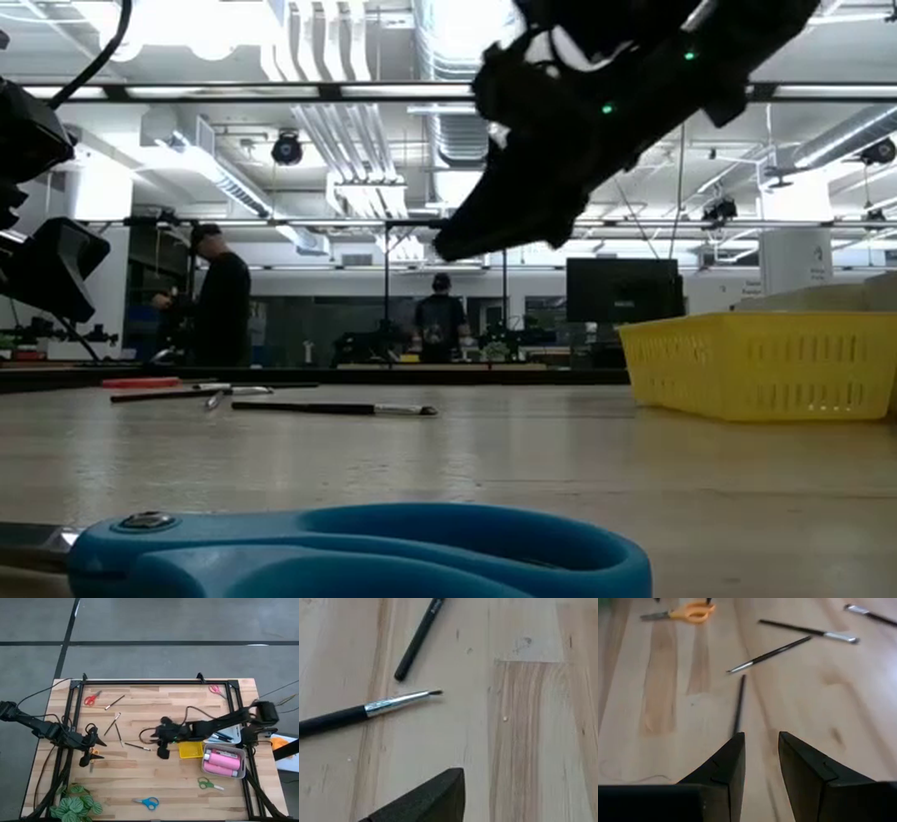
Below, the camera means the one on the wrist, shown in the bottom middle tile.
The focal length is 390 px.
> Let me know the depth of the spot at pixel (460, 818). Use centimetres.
Approximately 10.3 centimetres.
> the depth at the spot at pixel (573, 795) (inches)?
6.4 inches.
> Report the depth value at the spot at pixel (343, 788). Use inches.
Its depth is about 6.8 inches.
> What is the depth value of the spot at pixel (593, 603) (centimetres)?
23.1 centimetres or so.
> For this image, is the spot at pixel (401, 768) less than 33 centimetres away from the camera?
Yes
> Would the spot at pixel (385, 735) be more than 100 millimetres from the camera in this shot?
Yes
